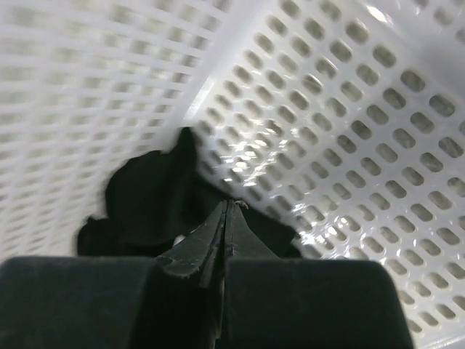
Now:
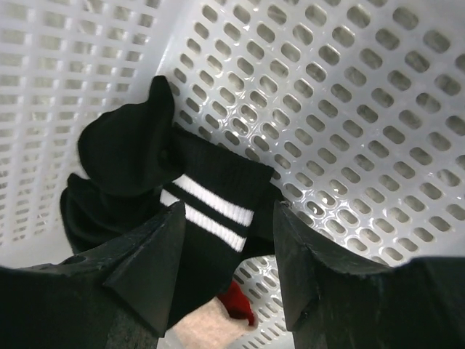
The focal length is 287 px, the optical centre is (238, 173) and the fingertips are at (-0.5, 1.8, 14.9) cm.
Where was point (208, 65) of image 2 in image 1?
[236, 122]
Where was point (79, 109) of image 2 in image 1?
[104, 156]
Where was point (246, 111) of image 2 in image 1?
[271, 171]
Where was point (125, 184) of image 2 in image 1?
[144, 235]
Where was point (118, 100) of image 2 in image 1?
[144, 147]
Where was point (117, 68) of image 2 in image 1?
[145, 120]
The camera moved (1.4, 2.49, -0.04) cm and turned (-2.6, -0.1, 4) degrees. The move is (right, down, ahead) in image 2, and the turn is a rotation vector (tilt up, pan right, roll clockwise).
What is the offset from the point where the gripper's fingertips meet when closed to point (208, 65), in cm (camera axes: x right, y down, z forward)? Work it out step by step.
In image 1: (236, 122)
Lens distortion: small
With the camera's turn undone = (236, 122) rotated by (2.6, 0.1, -4) degrees = (232, 109)
Disparity in y = 109 - 65 = 44 px
Pixels from centre = 109 - 173 = -64 px
Depth = (focal length · move down - pixels from centre · move ahead) / disparity = (287 · 2.49 - (-64) · (-0.04)) / 44 = (714.63 - 2.56) / 44 = 712.07 / 44 = 16.2 cm
Right of the camera = (x - centre x) · depth / focal length = (208 - 238) · 16.2 / 287 = -1.7 cm
Down from the camera = (y - centre y) · depth / focal length = (65 - 173) · 16.2 / 287 = -6.1 cm
From the fingertips = (right, down, depth) - fingertips = (-1.7, -6.1, 16.2) - (-0.5, 1.8, 14.9) = (-1.2, -7.9, 1.3) cm
Between the fingers? no
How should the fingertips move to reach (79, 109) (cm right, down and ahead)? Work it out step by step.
In image 1: (104, 156)
Lens distortion: small
With the camera's turn undone = (104, 156) rotated by (2.6, 0.1, -4) degrees = (103, 152)
Disparity in y = 152 - 109 = 43 px
Pixels from centre = 152 - 173 = -21 px
Depth = (focal length · move down - pixels from centre · move ahead) / disparity = (287 · 2.49 - (-21) · (-0.04)) / 43 = (714.63 - 0.84) / 43 = 713.79 / 43 = 16.6 cm
Right of the camera = (x - centre x) · depth / focal length = (79 - 238) · 16.6 / 287 = -9.2 cm
Down from the camera = (y - centre y) · depth / focal length = (109 - 173) · 16.6 / 287 = -3.7 cm
From the fingertips = (right, down, depth) - fingertips = (-9.2, -3.7, 16.6) - (-0.5, 1.8, 14.9) = (-8.7, -5.5, 1.7) cm
Between the fingers? no
